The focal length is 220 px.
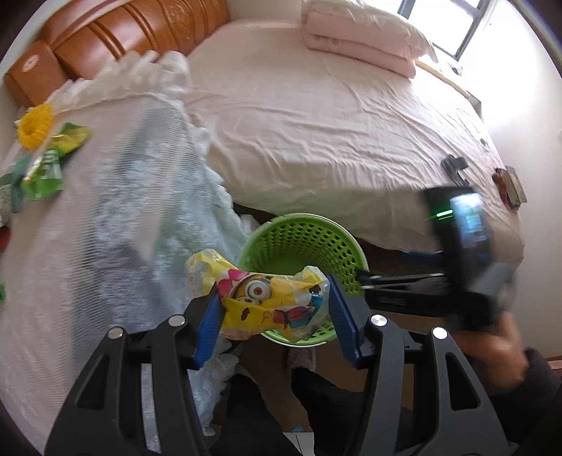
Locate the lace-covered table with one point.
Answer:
(105, 228)

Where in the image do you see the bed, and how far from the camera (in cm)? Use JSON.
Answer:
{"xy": [334, 122], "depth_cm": 60.4}

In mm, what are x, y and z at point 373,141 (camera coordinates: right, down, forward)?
(301, -269, 588)

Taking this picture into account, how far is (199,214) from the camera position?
290 mm

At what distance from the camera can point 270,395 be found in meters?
0.737

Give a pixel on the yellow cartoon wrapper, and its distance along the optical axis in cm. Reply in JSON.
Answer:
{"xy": [270, 301], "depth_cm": 10.4}

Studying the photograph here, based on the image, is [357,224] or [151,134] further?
[357,224]

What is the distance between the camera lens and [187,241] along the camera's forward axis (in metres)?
0.263

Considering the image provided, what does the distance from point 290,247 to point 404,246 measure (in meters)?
0.441

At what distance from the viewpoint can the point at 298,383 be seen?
0.651 metres

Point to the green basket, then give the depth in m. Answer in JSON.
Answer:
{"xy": [301, 239], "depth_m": 0.541}

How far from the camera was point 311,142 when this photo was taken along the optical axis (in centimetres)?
56.0

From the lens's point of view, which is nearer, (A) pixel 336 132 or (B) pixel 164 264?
(B) pixel 164 264

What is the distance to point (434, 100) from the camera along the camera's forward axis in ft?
2.623

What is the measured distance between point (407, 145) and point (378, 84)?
15.96 inches

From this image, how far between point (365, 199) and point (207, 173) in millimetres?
407

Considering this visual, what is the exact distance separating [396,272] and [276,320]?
3.394ft

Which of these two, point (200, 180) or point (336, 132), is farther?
point (336, 132)

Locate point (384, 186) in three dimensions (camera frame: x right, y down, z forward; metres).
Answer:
(0.286, -0.111, 0.518)

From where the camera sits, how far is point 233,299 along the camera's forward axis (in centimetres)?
10.4

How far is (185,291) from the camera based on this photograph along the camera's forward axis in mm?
295
